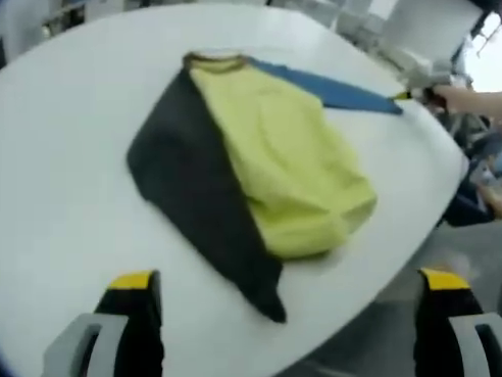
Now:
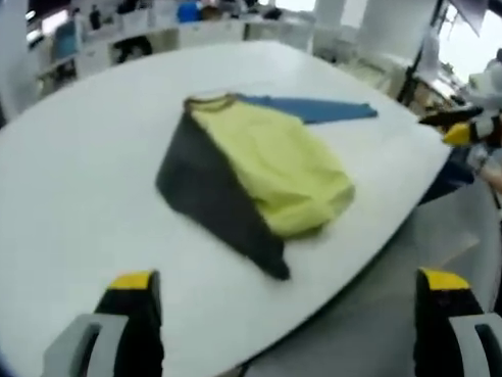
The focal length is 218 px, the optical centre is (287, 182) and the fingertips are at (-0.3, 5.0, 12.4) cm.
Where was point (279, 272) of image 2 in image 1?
[270, 309]
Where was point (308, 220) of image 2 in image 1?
[317, 242]
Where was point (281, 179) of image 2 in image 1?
[287, 177]
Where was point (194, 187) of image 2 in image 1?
[175, 169]
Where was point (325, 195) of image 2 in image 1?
[340, 206]
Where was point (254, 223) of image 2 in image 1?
[245, 232]
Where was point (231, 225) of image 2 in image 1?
[213, 231]
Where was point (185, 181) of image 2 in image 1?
[165, 159]
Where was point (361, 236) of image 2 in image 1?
[374, 263]
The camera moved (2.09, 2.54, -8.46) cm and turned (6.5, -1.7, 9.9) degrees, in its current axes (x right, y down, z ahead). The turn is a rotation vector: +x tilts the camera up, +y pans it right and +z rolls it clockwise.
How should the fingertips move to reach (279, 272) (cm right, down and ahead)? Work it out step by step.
Match in image 1: (270, 309)
Lens distortion: too large to triangulate
Depth ≈ 23.7 cm
Right of the camera ≈ -0.9 cm
Down from the camera ≈ 10.5 cm
Offset = (right, down, depth) − fingertips = (-0.9, 10.5, 23.7) − (-0.3, 5.0, 12.4) = (-0.6, 5.5, 11.3) cm
Would the fingertips close on that exact spot? no
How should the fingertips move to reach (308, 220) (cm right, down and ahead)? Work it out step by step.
Match in image 1: (317, 242)
Lens distortion: small
With the camera's turn undone = (317, 242) rotated by (-6.5, 1.7, -9.9) degrees = (337, 263)
Disparity in y = 263 − 220 = 43 px
Pixels from centre = 263 − 182 = 81 px
Depth = (focal length × move down − pixels from centre × move ahead) / disparity = (218 × 2.54 − 81 × (-8.46)) / 43 = (553.72 − (-685.26)) / 43 = 1238.98 / 43 = 28.8 cm
Right of the camera = (x − centre x) × depth / focal length = (308 − 287) × 28.8 / 218 = 2.8 cm
Down from the camera = (y − centre y) × depth / focal length = (220 − 182) × 28.8 / 218 = 5.0 cm
Offset = (right, down, depth) − fingertips = (2.8, 5.0, 28.8) − (-0.3, 5.0, 12.4) = (3.1, 0.0, 16.4) cm
Would the fingertips close on that exact spot? no
